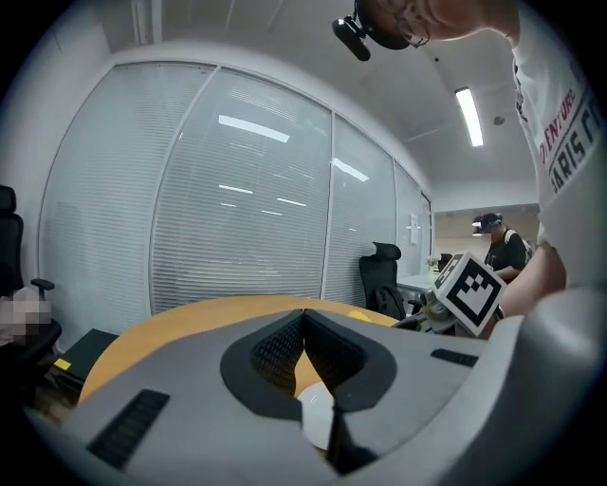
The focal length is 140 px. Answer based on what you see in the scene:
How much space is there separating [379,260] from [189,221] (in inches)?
55.25

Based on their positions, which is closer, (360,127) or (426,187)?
(360,127)

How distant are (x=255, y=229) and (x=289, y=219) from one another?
22.5cm

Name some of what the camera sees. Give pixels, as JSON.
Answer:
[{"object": "white plate", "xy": [318, 419]}]

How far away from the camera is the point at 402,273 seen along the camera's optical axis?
1701mm

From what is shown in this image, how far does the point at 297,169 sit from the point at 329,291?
925 mm

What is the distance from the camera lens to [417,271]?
205.0 cm

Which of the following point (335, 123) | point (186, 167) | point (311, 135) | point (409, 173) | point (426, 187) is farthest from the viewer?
point (426, 187)

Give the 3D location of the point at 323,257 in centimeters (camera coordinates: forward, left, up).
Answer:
(102.3, -15.2, -12.3)

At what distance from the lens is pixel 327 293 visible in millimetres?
1041

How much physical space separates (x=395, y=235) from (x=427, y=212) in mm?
1766

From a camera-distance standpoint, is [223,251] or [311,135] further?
[311,135]

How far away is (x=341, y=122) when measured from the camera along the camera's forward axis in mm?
1160

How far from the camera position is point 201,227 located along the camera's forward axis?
656mm

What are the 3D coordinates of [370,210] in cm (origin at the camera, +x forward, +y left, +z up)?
(130.7, -65.8, 29.8)

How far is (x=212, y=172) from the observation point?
672 mm

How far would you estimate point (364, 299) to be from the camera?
126.2cm

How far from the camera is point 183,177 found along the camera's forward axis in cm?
59.5
